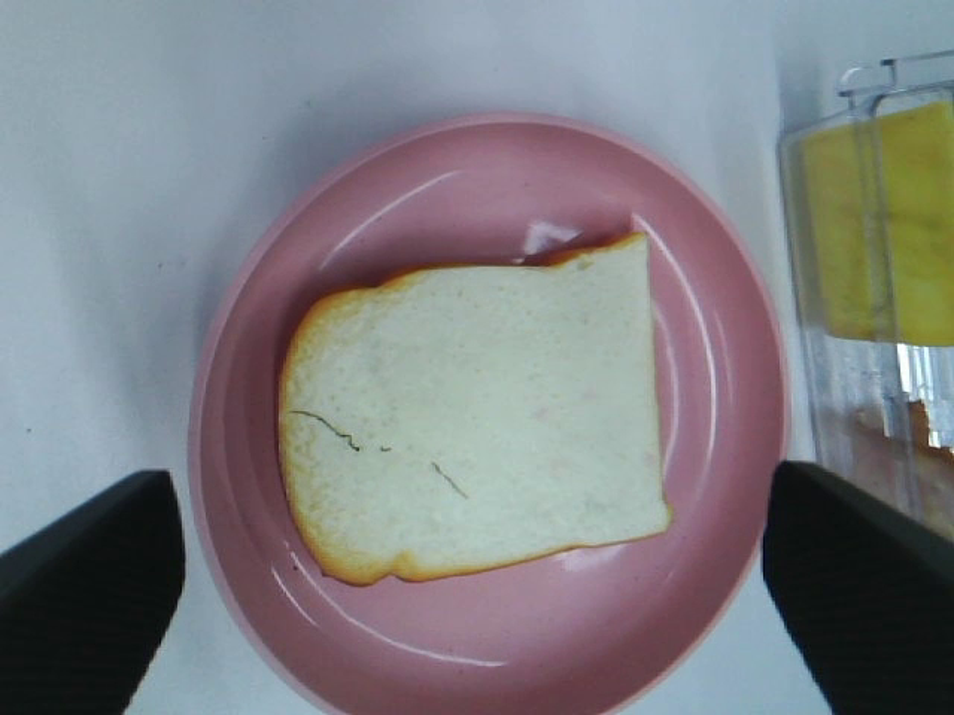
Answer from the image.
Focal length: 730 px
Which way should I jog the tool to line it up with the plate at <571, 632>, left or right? To center on the plate at <571, 632>, the arm must translate right.
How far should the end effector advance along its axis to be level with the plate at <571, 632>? The plate at <571, 632> lies ahead of the gripper tips, along the gripper axis, by 11.3cm.
